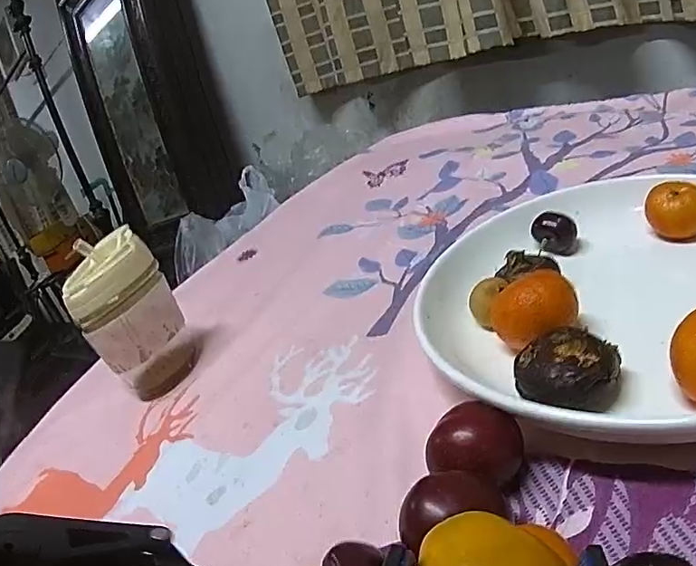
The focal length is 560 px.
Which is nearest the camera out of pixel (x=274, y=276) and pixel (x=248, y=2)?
pixel (x=274, y=276)

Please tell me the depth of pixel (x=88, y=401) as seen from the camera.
0.486 m

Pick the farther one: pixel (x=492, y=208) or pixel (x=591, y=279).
pixel (x=492, y=208)

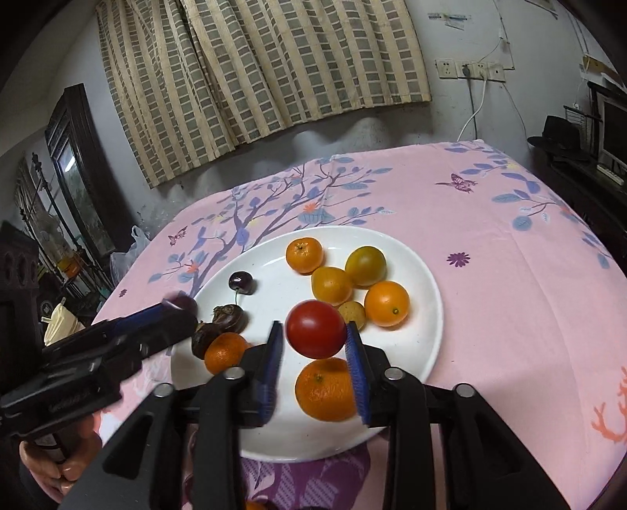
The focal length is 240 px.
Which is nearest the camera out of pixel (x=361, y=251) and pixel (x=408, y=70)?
pixel (x=361, y=251)

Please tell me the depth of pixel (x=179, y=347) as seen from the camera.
0.208 m

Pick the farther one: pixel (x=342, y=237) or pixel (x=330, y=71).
pixel (x=330, y=71)

